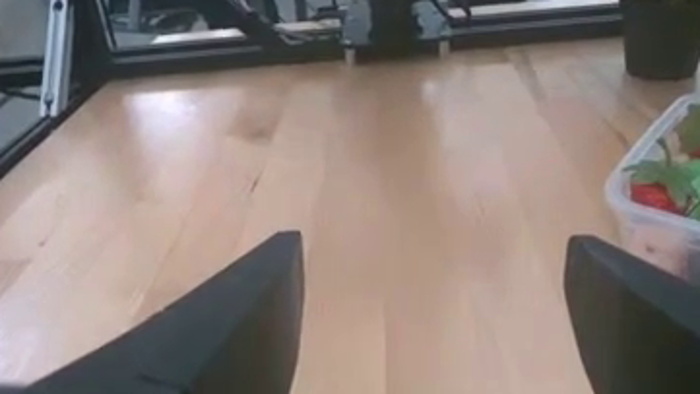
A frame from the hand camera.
<question>How far back from the lens is the point at x=229, y=301? (in centimeters) Roughly is fine. Format: JSON</question>
<answer>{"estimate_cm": 8}</answer>
<question>Give me the depth of the point at x=276, y=129. (in centimeters) Roughly is fine. Format: JSON</question>
<answer>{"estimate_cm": 59}</answer>
<question>Ranking the point at x=161, y=78 and the point at x=198, y=109 by distance from the camera, which comes out farther? Format: JSON</question>
<answer>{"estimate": "point at x=161, y=78"}</answer>
<question>Is the point at x=495, y=365 at less than 20 cm from the camera? Format: JSON</question>
<answer>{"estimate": false}</answer>
<question>Taking depth into account, what's the distance between the point at x=276, y=129 and the point at x=446, y=264? (in centimeters) Roughly is fine. Format: JSON</question>
<answer>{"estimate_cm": 27}</answer>
<question>I want to know how far the point at x=361, y=264 is from the camera. (in centimeters) Roughly is fine. Format: JSON</question>
<answer>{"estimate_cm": 39}</answer>
<question>Does the point at x=446, y=264 lie beyond 84 cm of the camera? Format: JSON</question>
<answer>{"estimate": false}</answer>
